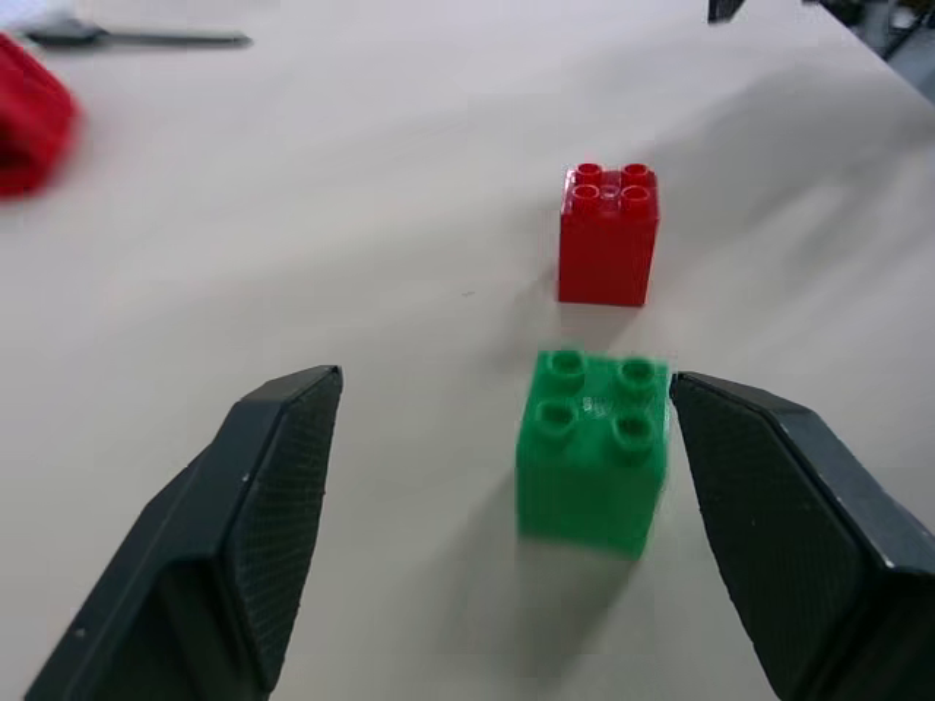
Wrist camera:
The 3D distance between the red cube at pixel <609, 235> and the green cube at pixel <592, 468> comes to 9.5 centimeters.
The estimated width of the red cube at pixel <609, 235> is 3.1 centimeters.
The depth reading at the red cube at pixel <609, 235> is 19.0 centimeters.
